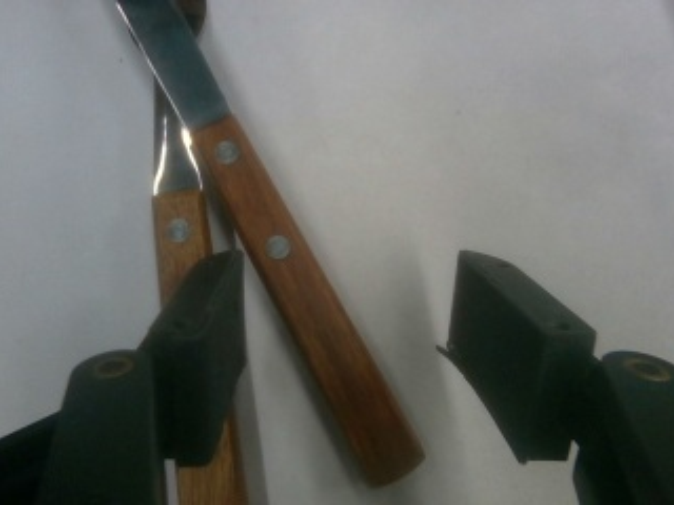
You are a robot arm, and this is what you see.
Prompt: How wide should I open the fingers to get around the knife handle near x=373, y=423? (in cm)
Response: Around 1.5 centimeters

